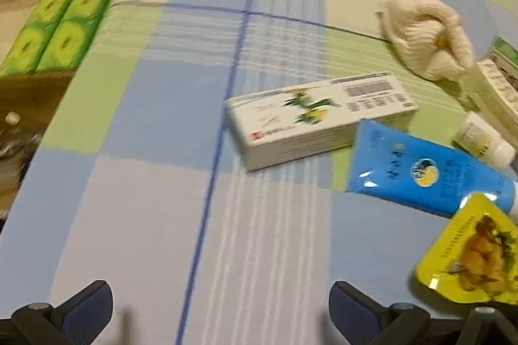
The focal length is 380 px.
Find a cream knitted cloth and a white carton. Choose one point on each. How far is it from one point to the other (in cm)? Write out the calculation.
Cream knitted cloth: at (424, 29), depth ≈ 25.1 cm
White carton: at (283, 124), depth ≈ 21.4 cm
Difference in the image plane ≈ 15.7 cm
Depth difference = 25.1 − 21.4 = 3.7 cm
Straight-line distance = √(difference in the image plane² + depth difference²) = √(15.7² + 3.7²) = 16.1 cm
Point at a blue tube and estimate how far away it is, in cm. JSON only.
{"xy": [402, 168], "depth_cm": 21.8}
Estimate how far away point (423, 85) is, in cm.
27.6
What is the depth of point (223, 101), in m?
0.256
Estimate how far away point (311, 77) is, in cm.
27.2
